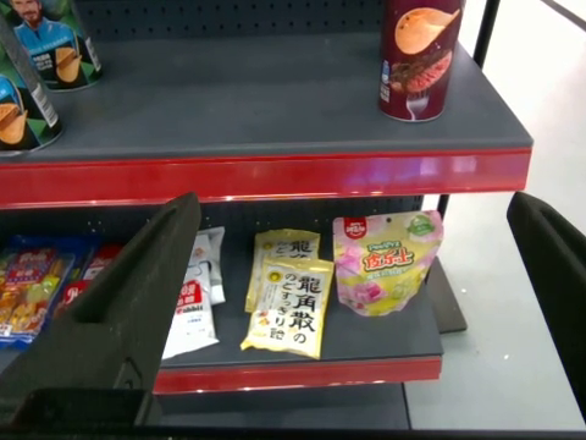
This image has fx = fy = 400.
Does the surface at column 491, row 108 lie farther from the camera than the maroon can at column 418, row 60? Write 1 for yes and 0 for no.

1

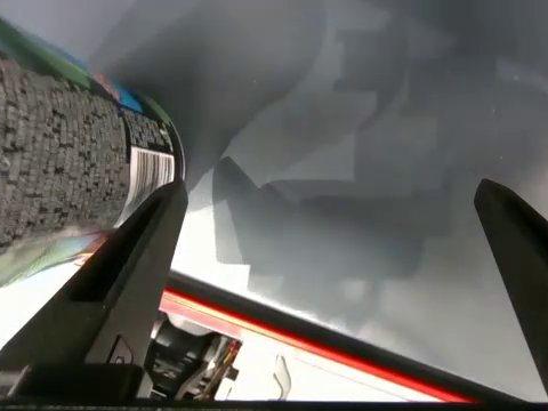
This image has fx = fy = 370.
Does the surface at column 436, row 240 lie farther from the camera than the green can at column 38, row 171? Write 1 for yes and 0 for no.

1

